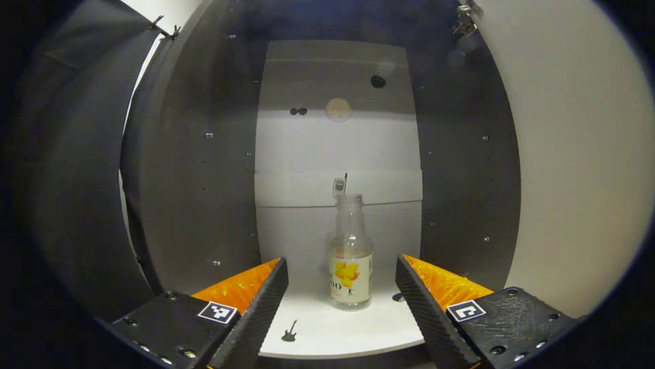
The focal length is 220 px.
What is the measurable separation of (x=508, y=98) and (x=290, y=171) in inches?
14.73

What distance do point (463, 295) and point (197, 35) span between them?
11.76 inches

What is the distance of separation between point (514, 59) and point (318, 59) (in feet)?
1.293

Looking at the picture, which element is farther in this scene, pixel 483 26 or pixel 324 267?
pixel 324 267

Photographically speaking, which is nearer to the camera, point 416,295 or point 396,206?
point 416,295

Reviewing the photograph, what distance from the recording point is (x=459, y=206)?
29.8 cm

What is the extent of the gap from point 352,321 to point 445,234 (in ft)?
0.753

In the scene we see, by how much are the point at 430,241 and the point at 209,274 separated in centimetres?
38.0

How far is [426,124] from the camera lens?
1.264 feet

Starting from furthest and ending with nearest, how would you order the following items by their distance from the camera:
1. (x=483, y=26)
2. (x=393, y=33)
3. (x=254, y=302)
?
(x=393, y=33) → (x=483, y=26) → (x=254, y=302)

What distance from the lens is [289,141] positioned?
15.86 inches

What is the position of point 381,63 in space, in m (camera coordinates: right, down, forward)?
(0.122, -0.316, 0.418)

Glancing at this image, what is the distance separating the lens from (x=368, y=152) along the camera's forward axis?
41.2 centimetres

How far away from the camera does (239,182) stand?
0.310 m

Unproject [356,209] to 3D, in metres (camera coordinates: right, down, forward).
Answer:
(0.036, 0.035, 0.264)

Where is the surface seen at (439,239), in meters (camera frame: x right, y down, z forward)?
(0.203, 0.121, 0.351)

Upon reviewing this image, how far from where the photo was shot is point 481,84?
21.1 cm

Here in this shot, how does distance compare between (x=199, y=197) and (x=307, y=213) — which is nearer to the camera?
(x=199, y=197)

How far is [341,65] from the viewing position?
0.413 meters

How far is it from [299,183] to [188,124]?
0.852 ft

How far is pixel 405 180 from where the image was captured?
0.414 metres

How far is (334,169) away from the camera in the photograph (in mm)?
407

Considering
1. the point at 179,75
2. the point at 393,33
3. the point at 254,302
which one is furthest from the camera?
the point at 393,33
